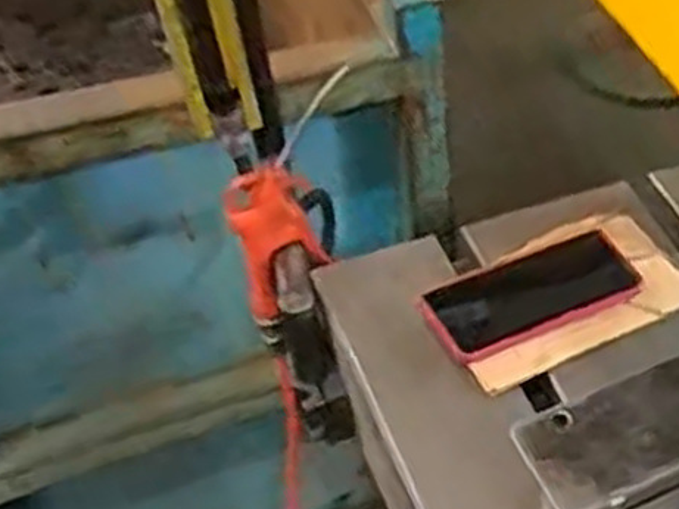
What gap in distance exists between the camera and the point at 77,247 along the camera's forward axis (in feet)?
3.835

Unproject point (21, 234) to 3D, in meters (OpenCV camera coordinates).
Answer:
(-0.290, -0.013, 1.131)

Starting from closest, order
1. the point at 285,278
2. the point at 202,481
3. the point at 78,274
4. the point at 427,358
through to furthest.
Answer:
1. the point at 427,358
2. the point at 285,278
3. the point at 78,274
4. the point at 202,481

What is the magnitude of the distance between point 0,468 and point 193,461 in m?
0.239

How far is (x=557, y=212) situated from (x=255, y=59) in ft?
0.979

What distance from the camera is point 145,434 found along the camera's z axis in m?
1.389

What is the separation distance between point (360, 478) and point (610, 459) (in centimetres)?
100.6

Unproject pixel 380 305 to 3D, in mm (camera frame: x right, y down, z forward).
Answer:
(34, 40, 852)

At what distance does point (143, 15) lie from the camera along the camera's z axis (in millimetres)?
1914

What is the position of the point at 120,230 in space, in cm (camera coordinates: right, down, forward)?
(-20.9, -2.0, 116.8)

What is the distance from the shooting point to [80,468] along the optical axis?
138.2cm

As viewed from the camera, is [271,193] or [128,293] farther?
[128,293]

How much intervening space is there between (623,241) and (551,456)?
1.097ft

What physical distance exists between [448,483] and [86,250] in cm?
54.8

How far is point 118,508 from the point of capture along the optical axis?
1.495 metres

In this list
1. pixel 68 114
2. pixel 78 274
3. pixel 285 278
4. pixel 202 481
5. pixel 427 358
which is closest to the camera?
pixel 427 358

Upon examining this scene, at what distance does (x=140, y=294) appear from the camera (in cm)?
125.2

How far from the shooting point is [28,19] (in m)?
1.941

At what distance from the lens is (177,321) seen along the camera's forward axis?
1298 mm

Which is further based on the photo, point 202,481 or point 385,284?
point 202,481

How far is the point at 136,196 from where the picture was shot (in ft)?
3.717

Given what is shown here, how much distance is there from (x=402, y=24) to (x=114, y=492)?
76.0 centimetres
